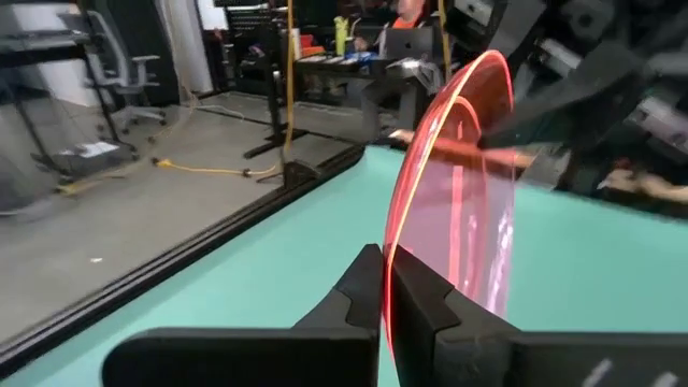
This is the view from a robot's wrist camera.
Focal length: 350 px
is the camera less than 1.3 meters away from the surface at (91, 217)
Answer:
No
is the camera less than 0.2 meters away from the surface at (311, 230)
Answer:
No
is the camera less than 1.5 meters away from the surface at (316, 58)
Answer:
No
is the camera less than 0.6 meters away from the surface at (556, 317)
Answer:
Yes
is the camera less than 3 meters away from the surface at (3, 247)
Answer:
Yes
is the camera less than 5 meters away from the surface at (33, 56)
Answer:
Yes
